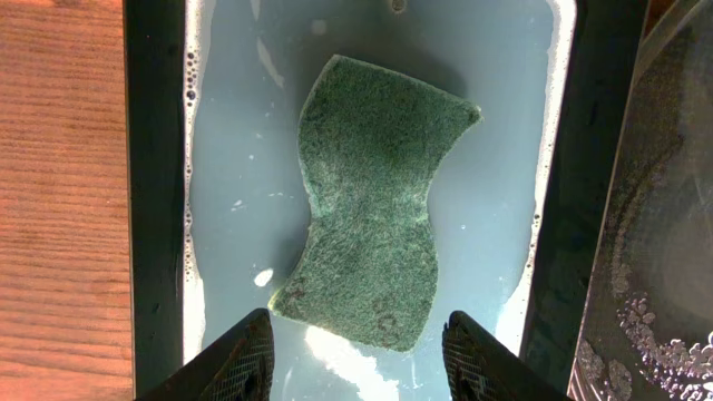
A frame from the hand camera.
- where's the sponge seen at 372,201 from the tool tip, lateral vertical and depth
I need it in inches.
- 0.2 inches right, 0.2 inches up, 2.6 inches forward
